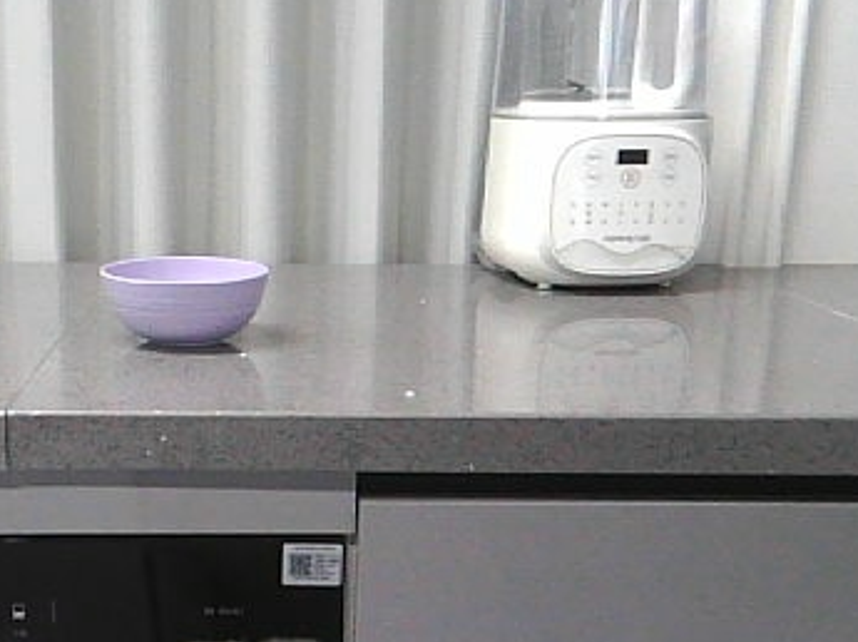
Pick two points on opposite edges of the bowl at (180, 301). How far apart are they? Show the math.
Real size ≈ 11.1 cm
Edge pixels: (113, 301), (259, 301)
Size in pixels = 259 - 113 = 146 px
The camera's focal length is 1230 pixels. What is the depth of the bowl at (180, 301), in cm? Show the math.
Depth = focal length × real size / size in pixels = 1230 × 11.1 / 146 = 93.5 cm
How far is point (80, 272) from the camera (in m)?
1.29
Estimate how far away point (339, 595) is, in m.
0.83
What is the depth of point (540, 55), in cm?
127.4
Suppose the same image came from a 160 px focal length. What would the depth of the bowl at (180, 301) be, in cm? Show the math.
Depth = focal length × real size / size in pixels = 160 × 11.1 / 146 = 12.2 cm
